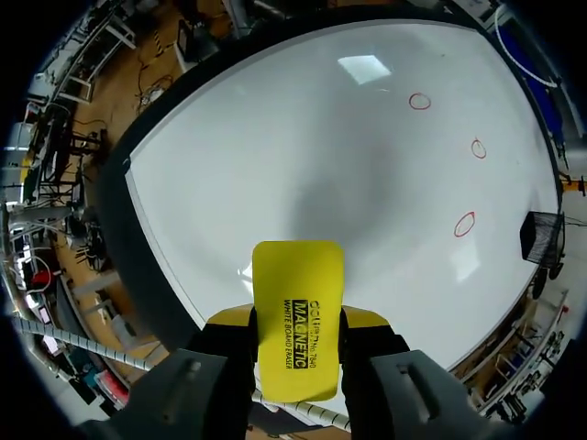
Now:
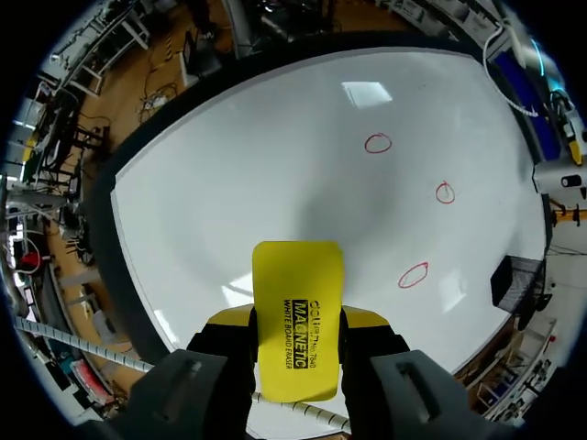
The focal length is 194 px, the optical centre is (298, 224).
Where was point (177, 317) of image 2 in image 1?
[222, 302]
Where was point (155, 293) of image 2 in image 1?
[192, 278]
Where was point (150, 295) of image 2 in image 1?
[186, 282]
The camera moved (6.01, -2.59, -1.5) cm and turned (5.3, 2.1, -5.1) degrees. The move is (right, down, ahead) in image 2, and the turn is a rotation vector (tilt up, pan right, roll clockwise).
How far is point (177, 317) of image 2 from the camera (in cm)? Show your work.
Match in image 1: (222, 302)
Lens distortion: too large to triangulate
Depth: about 20.2 cm
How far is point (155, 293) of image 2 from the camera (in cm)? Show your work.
Match in image 1: (192, 278)
Lens distortion: too large to triangulate
Depth: about 20.3 cm
